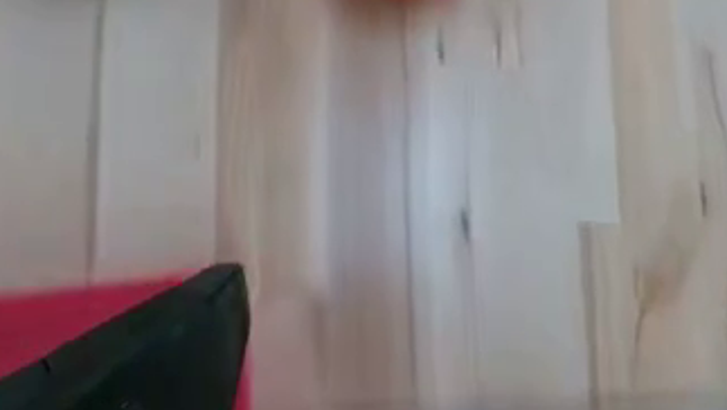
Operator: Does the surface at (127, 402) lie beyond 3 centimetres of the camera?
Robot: yes
